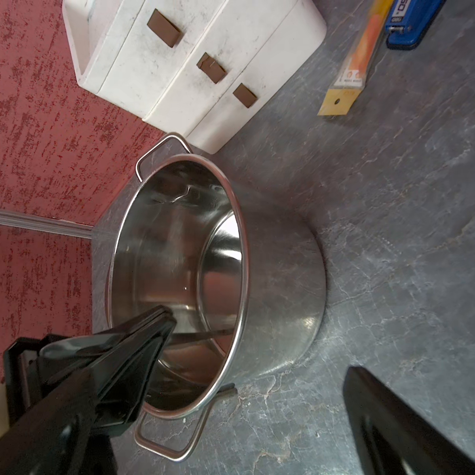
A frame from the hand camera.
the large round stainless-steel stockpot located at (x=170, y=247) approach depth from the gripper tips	0.32m
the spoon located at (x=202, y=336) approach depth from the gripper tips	0.25m
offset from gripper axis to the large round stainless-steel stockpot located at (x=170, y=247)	left by 0.08m / down by 0.13m
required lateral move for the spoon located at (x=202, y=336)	left
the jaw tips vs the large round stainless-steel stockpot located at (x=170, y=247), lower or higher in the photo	lower
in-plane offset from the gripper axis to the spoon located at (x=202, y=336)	left by 0.02m / down by 0.24m
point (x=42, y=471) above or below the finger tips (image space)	below
